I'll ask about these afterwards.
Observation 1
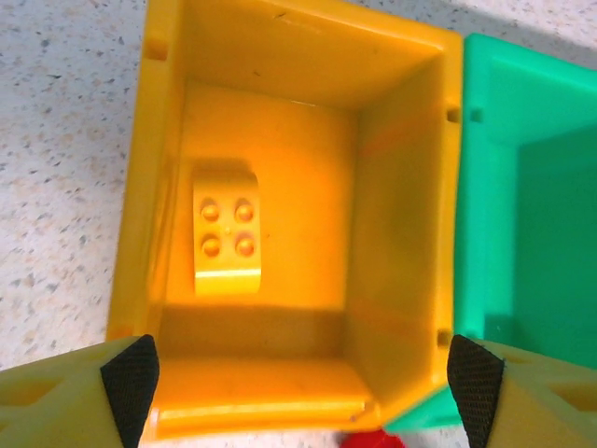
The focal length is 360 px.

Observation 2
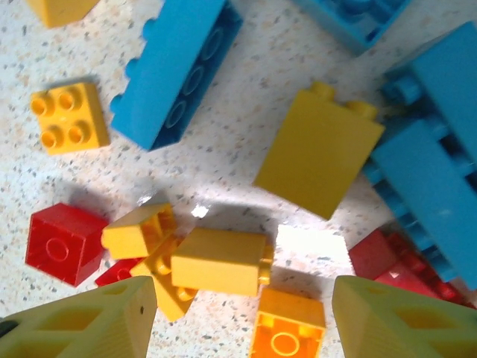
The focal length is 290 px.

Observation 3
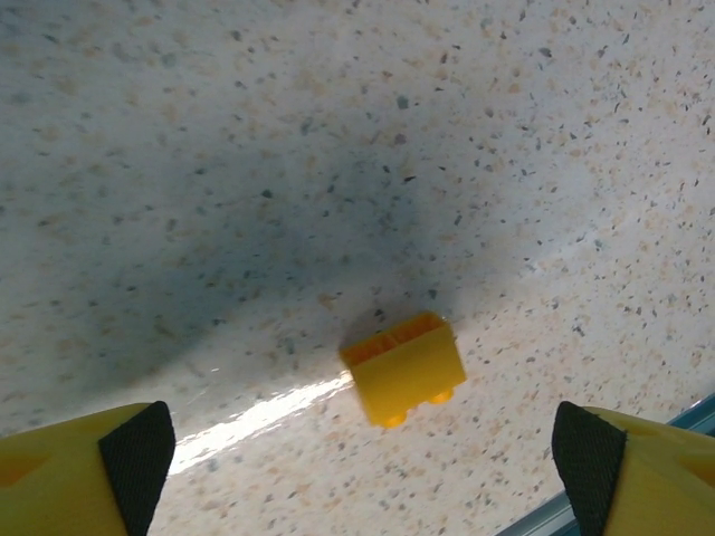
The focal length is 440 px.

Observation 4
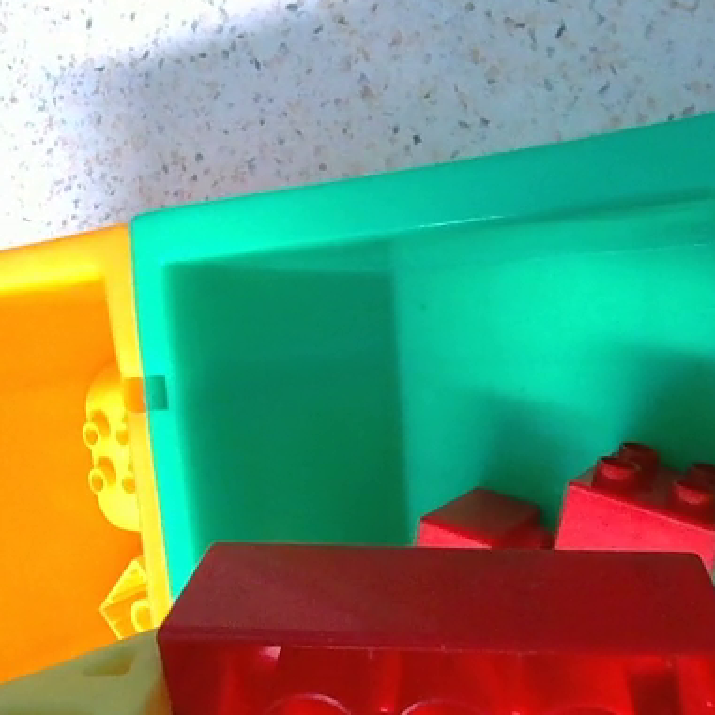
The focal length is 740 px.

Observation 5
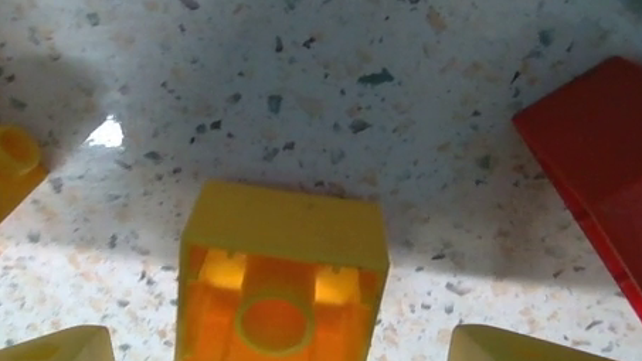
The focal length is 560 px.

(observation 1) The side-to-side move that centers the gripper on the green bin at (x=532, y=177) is 15.0 centimeters right.
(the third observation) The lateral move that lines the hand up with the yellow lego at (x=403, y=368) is 1.1 centimeters right.
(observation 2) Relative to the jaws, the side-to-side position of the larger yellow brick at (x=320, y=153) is 2.7 centimeters right.
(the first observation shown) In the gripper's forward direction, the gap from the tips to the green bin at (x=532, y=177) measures 16.1 centimeters.
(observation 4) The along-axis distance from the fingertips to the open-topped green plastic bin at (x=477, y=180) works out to 4.0 centimeters.
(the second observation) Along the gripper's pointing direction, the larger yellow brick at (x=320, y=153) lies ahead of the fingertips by 2.8 centimeters.
